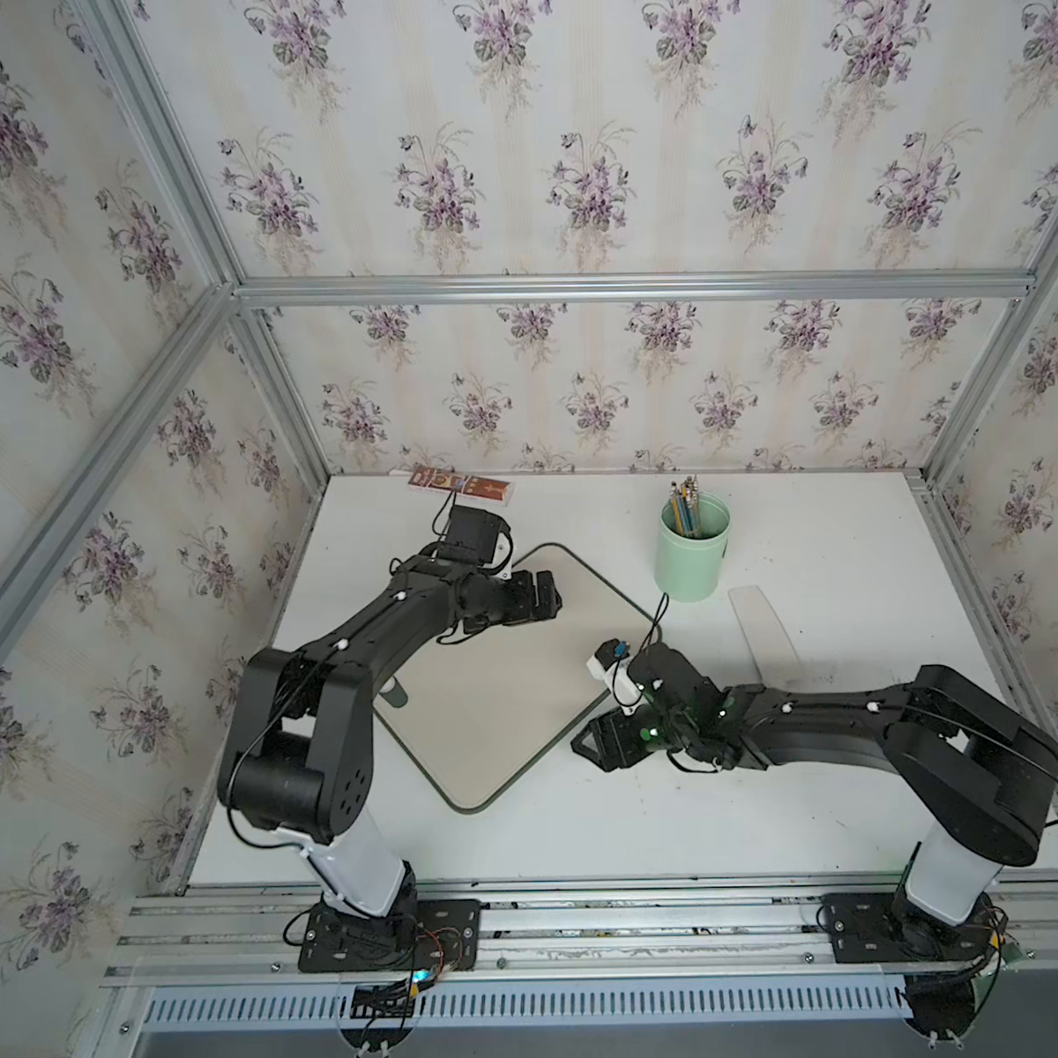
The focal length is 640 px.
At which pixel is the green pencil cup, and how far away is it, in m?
(688, 568), 1.016 m
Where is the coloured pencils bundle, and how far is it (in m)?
(684, 499), 0.954 m
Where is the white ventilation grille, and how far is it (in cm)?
(157, 1009), 70.3 cm
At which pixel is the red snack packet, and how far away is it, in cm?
(423, 478), 120.5 cm
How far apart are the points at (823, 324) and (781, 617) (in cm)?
48.4
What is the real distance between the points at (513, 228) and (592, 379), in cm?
28.6
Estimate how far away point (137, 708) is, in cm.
79.4
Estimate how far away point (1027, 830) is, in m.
0.45
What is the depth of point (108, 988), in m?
0.72
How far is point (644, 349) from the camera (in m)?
1.09
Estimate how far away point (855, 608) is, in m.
1.04
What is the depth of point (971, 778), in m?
0.47
